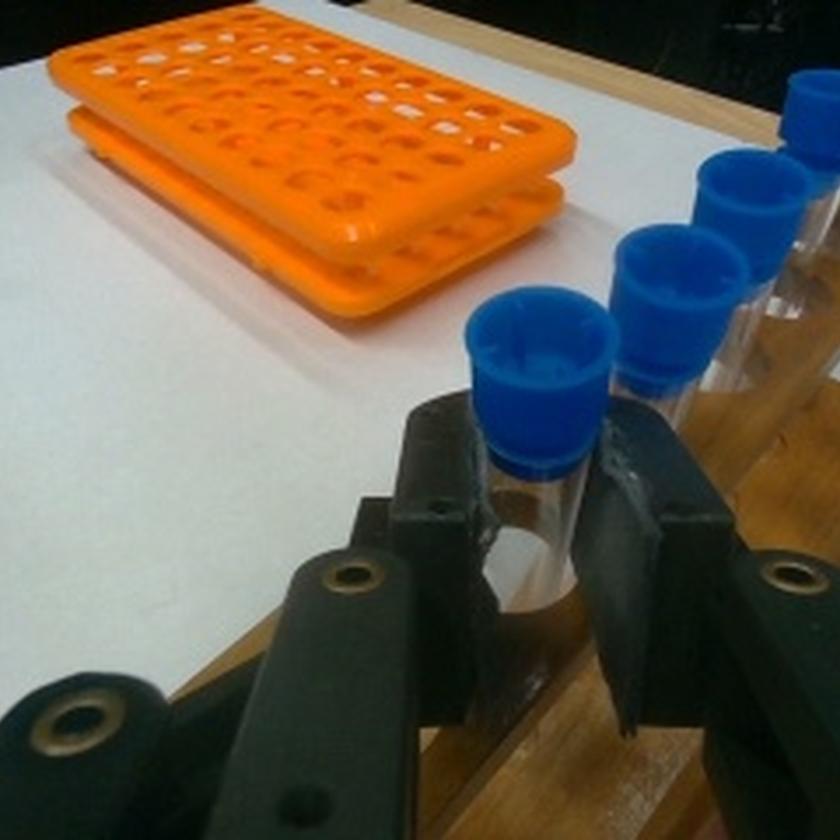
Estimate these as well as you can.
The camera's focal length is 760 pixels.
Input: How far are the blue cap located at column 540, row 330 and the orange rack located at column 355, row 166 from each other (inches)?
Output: Approx. 9.2 inches.
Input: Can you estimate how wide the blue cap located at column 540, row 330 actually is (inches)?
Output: Approx. 0.5 inches.
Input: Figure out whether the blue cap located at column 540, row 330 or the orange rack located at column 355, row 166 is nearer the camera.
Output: The blue cap.
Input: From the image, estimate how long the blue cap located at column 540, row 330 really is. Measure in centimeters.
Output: Approx. 1.9 centimeters.
